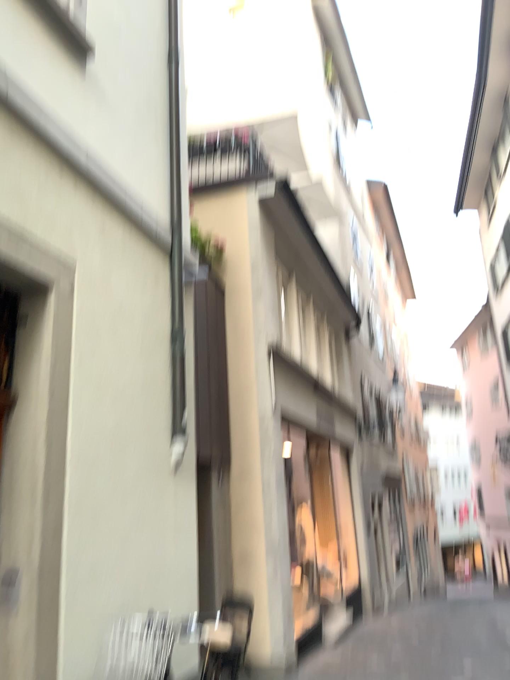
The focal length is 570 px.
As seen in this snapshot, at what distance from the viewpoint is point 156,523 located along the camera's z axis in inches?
154

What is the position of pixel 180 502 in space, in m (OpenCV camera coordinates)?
(-0.58, 1.25, 4.36)

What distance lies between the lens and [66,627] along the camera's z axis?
111 inches

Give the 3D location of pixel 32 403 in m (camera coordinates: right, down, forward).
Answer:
(-1.19, 0.35, 3.01)

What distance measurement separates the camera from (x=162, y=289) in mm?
4641

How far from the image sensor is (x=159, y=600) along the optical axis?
12.5 ft

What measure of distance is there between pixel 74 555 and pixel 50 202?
76.0 inches

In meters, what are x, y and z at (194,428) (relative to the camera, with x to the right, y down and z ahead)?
(-0.51, 0.73, 4.67)

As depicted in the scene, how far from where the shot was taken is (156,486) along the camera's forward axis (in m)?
4.01

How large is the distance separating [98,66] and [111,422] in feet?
8.22

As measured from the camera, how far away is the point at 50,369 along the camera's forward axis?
3.08 m

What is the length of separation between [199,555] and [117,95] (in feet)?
11.7

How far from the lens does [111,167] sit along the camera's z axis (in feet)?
13.2

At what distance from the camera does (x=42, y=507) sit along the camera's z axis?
9.39 ft

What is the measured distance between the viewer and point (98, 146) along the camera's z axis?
387cm

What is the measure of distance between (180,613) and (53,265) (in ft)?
8.56

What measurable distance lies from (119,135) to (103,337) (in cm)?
163
